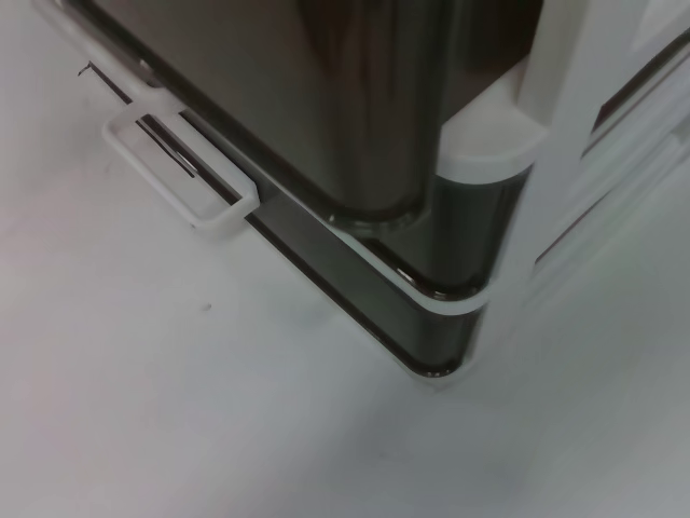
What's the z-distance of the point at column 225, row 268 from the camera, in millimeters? Approx. 379 millimeters.
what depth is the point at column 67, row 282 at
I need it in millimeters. Approx. 379 millimeters.
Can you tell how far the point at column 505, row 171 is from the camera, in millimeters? Approx. 179 millimeters.
